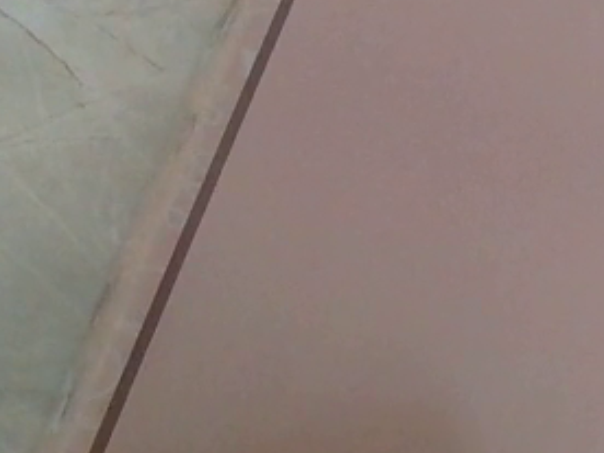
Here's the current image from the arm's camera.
Q: If I'm looking through this camera, how far away is pixel 97,268 (cm)? Answer in JSON.
A: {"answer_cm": 17.9}
Q: Estimate, in the real 3D scene, the distance from pixel 581,97 to pixel 88,114. I need it in cm. Answer in JSON.
A: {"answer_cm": 10.4}
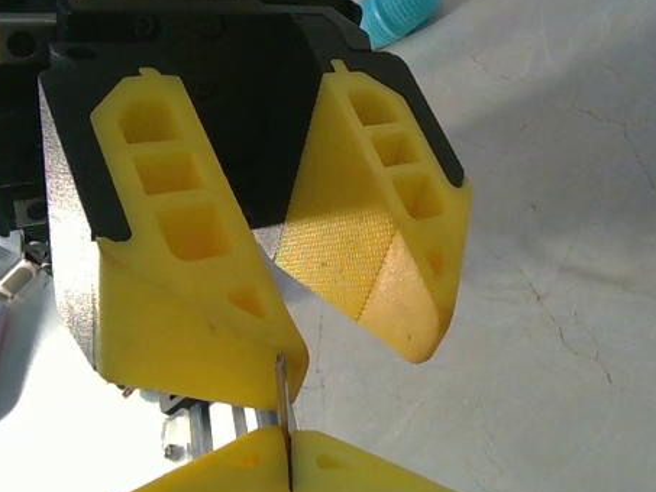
Q: If I'm looking through this camera, how far away is pixel 452,275 (cm)? Answer in JSON.
A: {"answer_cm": 11.5}
Q: Estimate, in the real 3D scene, the distance from pixel 452,275 to pixel 245,356. I need it in cm. Answer in JSON.
A: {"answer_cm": 4.6}
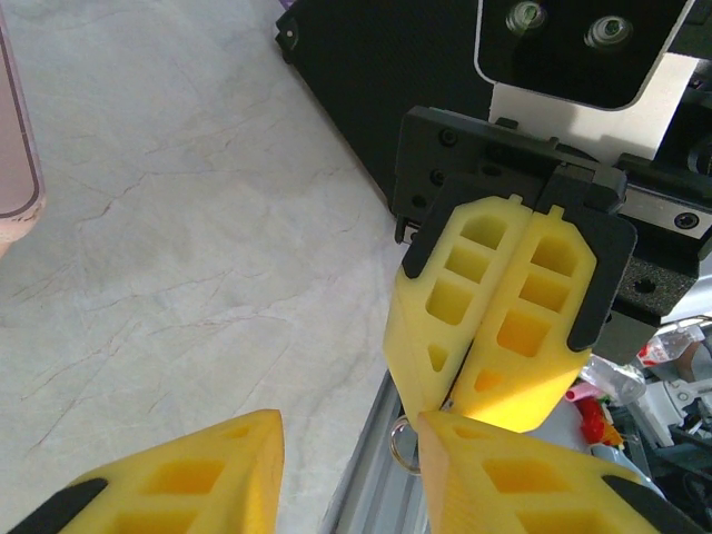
Q: If I'm looking through this camera, how far away is pixel 246,474 (cm)? Answer in JSON.
A: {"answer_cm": 6.4}
Q: Estimate, in the real 3D scene, the distance from pixel 567,83 to pixel 246,474. I need it in cm. Answer in JSON.
A: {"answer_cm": 11.5}
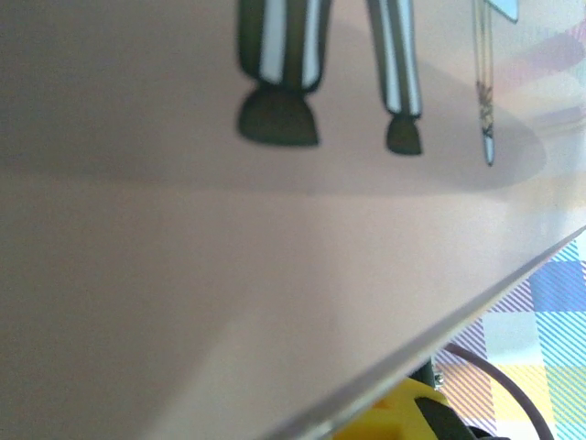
Q: If I'm looking through this camera, how far away is pixel 460,399 (cm)? Answer in JSON.
A: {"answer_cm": 61.4}
Q: Estimate, in the real 3D scene, the distance from pixel 544,350 to pixel 491,324. I need it in cm. Answer in JSON.
A: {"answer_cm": 8.8}
